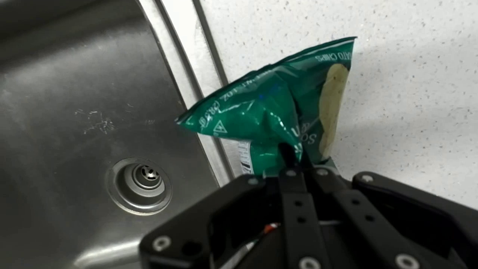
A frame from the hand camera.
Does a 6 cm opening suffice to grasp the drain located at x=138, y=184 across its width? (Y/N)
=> N.
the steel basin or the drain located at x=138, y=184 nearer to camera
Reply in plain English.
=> I'd say the steel basin.
